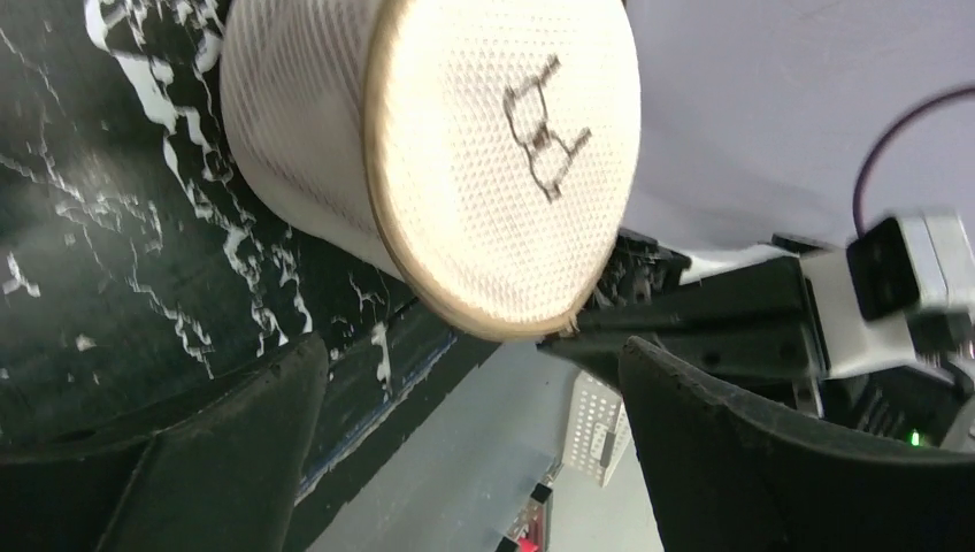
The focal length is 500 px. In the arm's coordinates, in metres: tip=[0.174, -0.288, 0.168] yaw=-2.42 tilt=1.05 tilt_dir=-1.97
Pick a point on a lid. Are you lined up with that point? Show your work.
Lid: pixel (503, 120)
Spot straight below the gripper: (188, 234)
Gap right in the picture ≈ 0.065 m
Gap up in the picture ≈ 0.051 m
Picture right, in the arm's axes = (cos(yaw), sin(yaw)) = (cos(-2.42), sin(-2.42)) = (-0.751, -0.661)
Picture up, in the arm's axes = (-sin(yaw), cos(yaw)) = (0.661, -0.751)
Move = gap right × picture right + gap up × picture up = 0.065 × (-0.751, -0.661) + 0.051 × (0.661, -0.751) = (-0.015, -0.081) m
Goal = tip + move = (0.174, -0.288) + (-0.015, -0.081) = (0.159, -0.369) m
Distance to move = √((-0.015)² + (-0.081)²) = 0.082 m
Lined up (within 0.02 m)? 0.082 ≥ 0.02, so no
